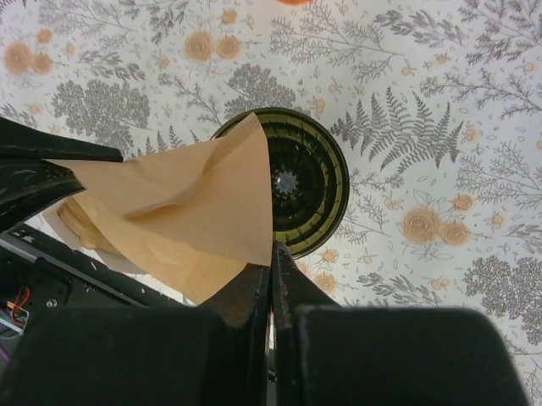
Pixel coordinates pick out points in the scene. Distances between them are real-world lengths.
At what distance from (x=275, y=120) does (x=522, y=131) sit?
0.329 metres

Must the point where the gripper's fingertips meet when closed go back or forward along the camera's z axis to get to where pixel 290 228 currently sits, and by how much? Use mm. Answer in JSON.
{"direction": "forward", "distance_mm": 83}

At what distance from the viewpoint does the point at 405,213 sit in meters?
0.412

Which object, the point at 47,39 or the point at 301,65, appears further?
the point at 47,39

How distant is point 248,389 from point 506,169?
0.438 metres

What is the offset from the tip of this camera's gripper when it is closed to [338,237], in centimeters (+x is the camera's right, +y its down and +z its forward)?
(8.4, 2.0, 27.8)

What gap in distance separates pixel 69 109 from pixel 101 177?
16.88 inches

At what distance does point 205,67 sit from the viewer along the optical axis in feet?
1.435

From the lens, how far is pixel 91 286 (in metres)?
0.494

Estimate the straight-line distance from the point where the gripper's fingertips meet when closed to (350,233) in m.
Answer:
0.293

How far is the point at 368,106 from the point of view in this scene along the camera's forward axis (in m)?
0.408

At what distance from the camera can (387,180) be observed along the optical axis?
1.351 ft

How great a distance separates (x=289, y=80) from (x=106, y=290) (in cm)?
40.4

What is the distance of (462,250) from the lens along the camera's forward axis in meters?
0.404

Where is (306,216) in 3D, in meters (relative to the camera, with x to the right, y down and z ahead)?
(0.022, 0.007, 0.232)

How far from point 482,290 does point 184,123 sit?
437 millimetres

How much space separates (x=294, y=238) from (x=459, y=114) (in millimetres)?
295

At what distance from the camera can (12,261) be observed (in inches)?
19.35

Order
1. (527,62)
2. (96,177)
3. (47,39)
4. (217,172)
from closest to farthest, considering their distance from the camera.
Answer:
(96,177), (217,172), (527,62), (47,39)

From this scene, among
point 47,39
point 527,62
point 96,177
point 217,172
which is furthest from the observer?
point 47,39

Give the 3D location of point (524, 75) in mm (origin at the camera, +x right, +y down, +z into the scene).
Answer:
(288, -151, 378)

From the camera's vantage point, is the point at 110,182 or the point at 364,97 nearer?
the point at 110,182

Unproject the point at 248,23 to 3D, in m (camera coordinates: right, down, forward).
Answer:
(-0.033, -0.236, 0.424)

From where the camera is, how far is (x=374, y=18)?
39.9 cm

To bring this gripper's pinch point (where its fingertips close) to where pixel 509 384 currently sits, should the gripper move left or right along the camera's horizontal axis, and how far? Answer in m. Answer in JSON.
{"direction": "right", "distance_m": 0.022}

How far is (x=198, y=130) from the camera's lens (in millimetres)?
446

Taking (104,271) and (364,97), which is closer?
(364,97)
